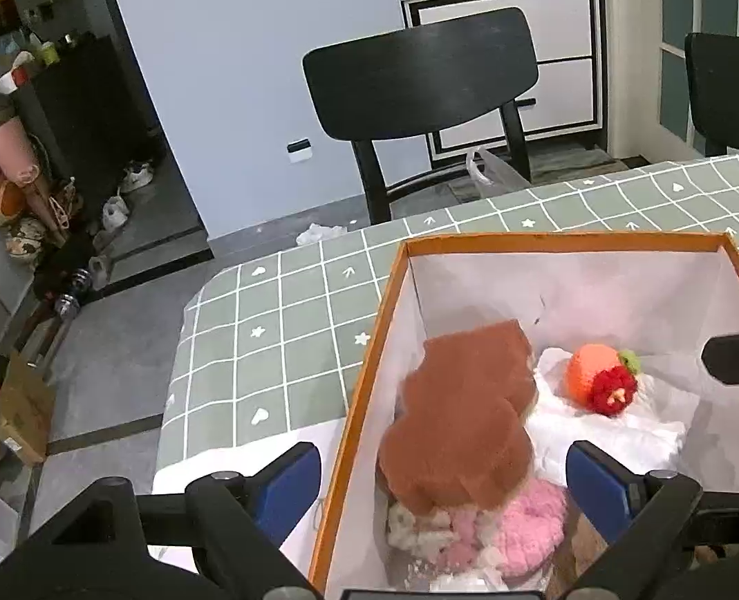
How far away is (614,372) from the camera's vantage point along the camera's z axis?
0.287 meters

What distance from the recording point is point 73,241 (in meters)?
2.219

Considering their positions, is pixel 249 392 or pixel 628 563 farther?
pixel 249 392

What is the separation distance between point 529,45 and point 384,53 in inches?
10.84

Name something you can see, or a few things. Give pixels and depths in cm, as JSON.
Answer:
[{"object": "orange-rimmed white cardboard box", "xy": [562, 242], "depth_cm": 30.7}, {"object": "green grid-patterned tablecloth", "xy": [274, 343], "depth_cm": 45.4}]

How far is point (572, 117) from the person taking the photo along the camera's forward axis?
1.880 m

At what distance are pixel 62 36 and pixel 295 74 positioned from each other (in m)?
2.083

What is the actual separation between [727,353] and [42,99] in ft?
9.218

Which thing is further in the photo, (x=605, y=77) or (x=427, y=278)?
(x=605, y=77)

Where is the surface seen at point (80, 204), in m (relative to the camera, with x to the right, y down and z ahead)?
(-1.499, -0.501, 2.324)

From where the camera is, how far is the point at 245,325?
1.586ft

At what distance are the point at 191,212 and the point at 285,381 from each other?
2.185 meters

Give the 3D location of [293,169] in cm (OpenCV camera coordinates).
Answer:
(-28.8, -47.9, 185.6)

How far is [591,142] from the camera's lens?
1.991 metres

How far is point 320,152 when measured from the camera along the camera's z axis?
182.7 cm

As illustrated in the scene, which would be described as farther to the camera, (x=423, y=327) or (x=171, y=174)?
(x=171, y=174)

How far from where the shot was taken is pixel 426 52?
78.7 centimetres

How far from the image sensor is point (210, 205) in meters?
1.894
